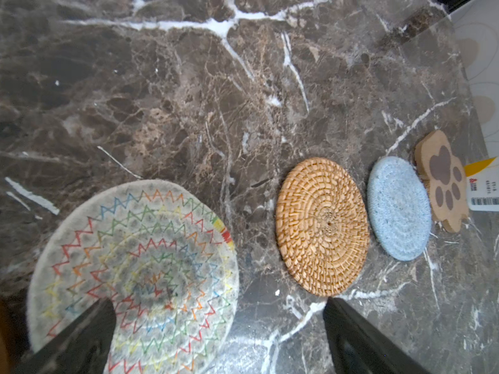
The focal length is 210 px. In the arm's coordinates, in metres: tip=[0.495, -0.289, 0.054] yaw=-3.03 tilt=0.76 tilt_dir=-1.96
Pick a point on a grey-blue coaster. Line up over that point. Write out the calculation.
Grey-blue coaster: pixel (398, 202)
Spot straight below the gripper: (195, 294)
Offset right in the picture ≈ 0.223 m
Offset up in the picture ≈ 0.062 m
Picture right, in the arm's axes = (cos(yaw), sin(yaw)) = (cos(-3.03), sin(-3.03)) = (-0.994, -0.111)
Picture up, in the arm's axes = (-sin(yaw), cos(yaw)) = (0.111, -0.994)
Move = offset right · picture right + offset up · picture up = 0.223 · (-0.994, -0.111) + 0.062 · (0.111, -0.994) = (-0.215, -0.086) m
Target = tip + move = (0.495, -0.289) + (-0.215, -0.086) = (0.280, -0.375) m
Distance to move = √((-0.215)² + (-0.086)²) = 0.232 m
Already lined up (within 0.02 m)? 0.232 ≥ 0.02, so no
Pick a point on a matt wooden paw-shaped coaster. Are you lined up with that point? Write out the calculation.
Matt wooden paw-shaped coaster: pixel (439, 165)
Spot straight below the gripper: (195, 294)
Offset right in the picture ≈ 0.327 m
Offset up in the picture ≈ 0.112 m
Picture right, in the arm's axes = (cos(yaw), sin(yaw)) = (cos(-3.03), sin(-3.03)) = (-0.994, -0.111)
Picture up, in the arm's axes = (-sin(yaw), cos(yaw)) = (0.111, -0.994)
Move = offset right · picture right + offset up · picture up = 0.327 · (-0.994, -0.111) + 0.112 · (0.111, -0.994) = (-0.313, -0.148) m
Target = tip + move = (0.495, -0.289) + (-0.313, -0.148) = (0.182, -0.437) m
Distance to move = √((-0.313)² + (-0.148)²) = 0.346 m
Lined up (within 0.02 m)? 0.346 ≥ 0.02, so no
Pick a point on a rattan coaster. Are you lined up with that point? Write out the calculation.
Rattan coaster: pixel (321, 211)
Spot straight below the gripper: (195, 294)
Offset right in the picture ≈ 0.109 m
Offset up in the picture ≈ 0.048 m
Picture right, in the arm's axes = (cos(yaw), sin(yaw)) = (cos(-3.03), sin(-3.03)) = (-0.994, -0.111)
Picture up, in the arm's axes = (-sin(yaw), cos(yaw)) = (0.111, -0.994)
Move = offset right · picture right + offset up · picture up = 0.109 · (-0.994, -0.111) + 0.048 · (0.111, -0.994) = (-0.103, -0.060) m
Target = tip + move = (0.495, -0.289) + (-0.103, -0.060) = (0.392, -0.349) m
Distance to move = √((-0.103)² + (-0.060)²) = 0.119 m
Lined up (within 0.02 m)? 0.119 ≥ 0.02, so no
